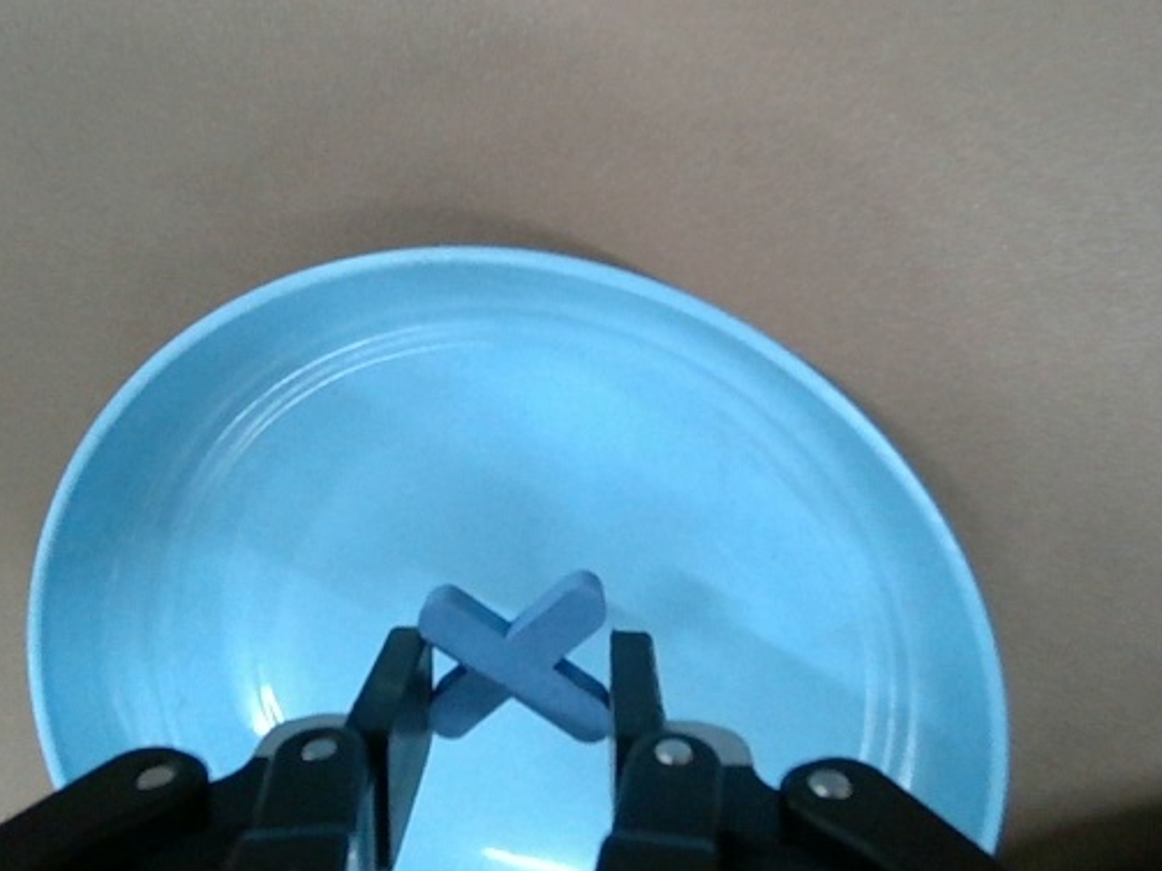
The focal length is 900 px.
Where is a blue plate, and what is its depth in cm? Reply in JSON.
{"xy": [386, 428], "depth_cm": 18.8}
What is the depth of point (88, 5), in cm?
18.5
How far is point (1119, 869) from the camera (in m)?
0.194
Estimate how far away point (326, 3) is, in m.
0.178
